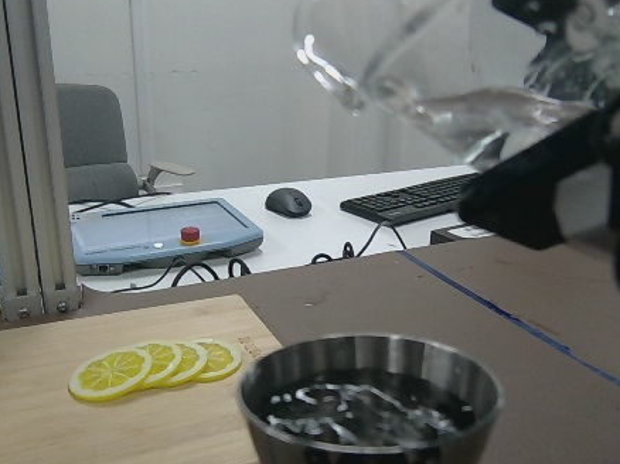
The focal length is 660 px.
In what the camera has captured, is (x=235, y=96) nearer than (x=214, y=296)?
No

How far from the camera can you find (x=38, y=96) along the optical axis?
0.54m

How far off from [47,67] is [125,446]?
1.019 feet

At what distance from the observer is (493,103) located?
0.460 feet

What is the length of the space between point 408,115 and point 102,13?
243.0 centimetres

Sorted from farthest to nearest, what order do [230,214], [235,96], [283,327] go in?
1. [235,96]
2. [230,214]
3. [283,327]

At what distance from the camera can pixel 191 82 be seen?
8.431 ft

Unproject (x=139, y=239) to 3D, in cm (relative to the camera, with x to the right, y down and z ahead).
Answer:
(-26.2, 1.2, 101.4)

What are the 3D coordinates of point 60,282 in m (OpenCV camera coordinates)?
(-0.223, 0.045, 0.588)

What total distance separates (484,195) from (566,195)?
0.02 m

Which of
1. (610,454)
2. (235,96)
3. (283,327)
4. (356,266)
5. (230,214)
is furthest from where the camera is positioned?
(235,96)

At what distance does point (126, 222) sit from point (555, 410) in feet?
2.61

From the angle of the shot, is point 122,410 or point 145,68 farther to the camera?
point 145,68

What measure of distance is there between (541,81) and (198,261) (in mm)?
897

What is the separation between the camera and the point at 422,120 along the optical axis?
0.492 ft

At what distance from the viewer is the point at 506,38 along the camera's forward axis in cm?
13.4

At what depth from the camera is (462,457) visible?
0.348ft

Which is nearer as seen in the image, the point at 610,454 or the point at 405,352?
the point at 405,352

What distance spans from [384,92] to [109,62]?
2441 mm

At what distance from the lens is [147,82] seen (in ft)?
8.17

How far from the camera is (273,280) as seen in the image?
695 mm

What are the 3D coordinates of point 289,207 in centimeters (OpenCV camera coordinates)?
(-3.9, -4.6, 124.3)

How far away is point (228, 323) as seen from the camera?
56.3 centimetres
